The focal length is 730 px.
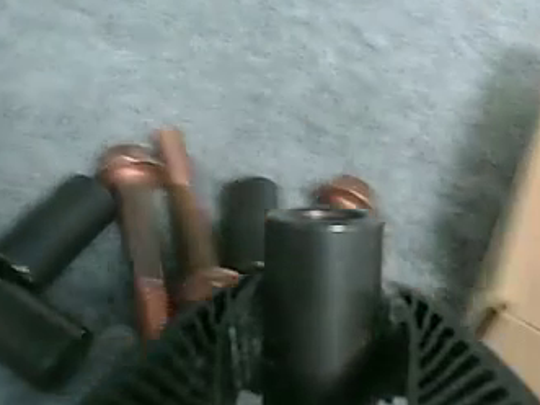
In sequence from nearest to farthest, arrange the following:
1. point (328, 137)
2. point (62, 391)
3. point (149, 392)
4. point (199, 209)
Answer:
point (149, 392)
point (62, 391)
point (199, 209)
point (328, 137)

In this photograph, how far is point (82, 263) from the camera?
0.212 metres

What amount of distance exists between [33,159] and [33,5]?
7.3 cm

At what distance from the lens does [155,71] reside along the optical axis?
26.4 cm

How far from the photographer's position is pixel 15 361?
7.10 inches

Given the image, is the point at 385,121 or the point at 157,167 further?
the point at 385,121

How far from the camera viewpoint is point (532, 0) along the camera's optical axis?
0.347 meters

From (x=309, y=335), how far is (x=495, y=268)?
0.105 meters

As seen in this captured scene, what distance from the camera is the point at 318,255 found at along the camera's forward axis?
10.4 centimetres

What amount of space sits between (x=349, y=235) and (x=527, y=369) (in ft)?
0.346

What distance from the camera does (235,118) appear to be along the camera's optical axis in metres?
0.257

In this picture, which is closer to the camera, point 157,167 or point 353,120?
point 157,167

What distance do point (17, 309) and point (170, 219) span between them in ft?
0.166

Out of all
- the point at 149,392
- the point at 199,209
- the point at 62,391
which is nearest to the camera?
the point at 149,392

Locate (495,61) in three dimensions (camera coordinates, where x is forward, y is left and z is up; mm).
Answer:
(309, -98, 61)

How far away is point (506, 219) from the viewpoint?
0.717 ft

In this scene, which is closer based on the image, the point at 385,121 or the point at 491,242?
the point at 491,242

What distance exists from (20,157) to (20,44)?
5.1 centimetres

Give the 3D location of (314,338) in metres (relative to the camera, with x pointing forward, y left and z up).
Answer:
(0.107, -0.006, -0.020)

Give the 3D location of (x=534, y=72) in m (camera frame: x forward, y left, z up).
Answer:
(0.309, -0.115, 0.057)

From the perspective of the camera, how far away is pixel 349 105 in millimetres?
273

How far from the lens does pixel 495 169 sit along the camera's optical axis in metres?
0.265

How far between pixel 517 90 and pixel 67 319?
0.202 meters
